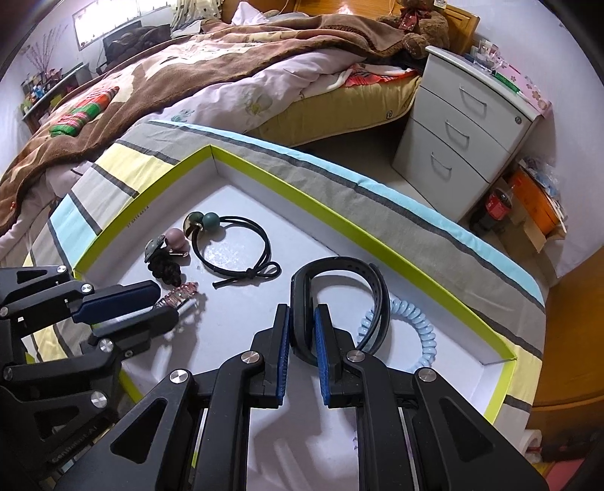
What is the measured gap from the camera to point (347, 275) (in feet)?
0.486

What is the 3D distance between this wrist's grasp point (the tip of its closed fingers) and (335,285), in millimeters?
31

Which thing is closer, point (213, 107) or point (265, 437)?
point (265, 437)

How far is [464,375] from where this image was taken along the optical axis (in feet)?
0.379

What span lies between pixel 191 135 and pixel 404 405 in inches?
11.59

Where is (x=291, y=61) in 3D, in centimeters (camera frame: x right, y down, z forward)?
(-2.3, -48.2, 43.6)

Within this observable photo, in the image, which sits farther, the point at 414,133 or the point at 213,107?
the point at 414,133

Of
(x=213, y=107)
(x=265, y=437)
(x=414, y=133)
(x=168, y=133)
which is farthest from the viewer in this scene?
(x=414, y=133)

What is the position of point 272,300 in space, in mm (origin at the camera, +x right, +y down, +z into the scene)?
(-17, 29, 139)

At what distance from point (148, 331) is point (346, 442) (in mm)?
126

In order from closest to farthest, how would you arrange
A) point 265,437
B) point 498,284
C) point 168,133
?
1. point 265,437
2. point 498,284
3. point 168,133

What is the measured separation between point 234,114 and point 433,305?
0.477 m

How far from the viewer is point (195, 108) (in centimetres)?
36.5

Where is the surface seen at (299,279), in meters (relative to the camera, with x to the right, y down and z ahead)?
(0.000, 0.014, 0.127)

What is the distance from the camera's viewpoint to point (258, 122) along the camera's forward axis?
18.13 inches

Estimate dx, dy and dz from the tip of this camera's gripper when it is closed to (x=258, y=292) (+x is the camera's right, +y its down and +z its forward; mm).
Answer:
(-27, -13, 12)

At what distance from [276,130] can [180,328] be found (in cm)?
55.2

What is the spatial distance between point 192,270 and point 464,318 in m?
0.177

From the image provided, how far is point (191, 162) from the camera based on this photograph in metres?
0.160

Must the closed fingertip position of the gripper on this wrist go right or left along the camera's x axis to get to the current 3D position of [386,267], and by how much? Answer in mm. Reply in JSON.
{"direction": "right", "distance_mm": 50}

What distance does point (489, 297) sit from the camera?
14.2 cm

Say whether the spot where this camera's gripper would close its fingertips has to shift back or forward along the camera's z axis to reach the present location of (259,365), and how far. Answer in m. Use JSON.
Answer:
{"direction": "back", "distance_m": 0.054}

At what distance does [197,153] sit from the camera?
0.522 ft

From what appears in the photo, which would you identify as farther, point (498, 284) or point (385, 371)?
point (498, 284)

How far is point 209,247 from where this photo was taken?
154mm

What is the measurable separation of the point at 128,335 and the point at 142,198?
10.3 cm

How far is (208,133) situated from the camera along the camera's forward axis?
22.1 cm
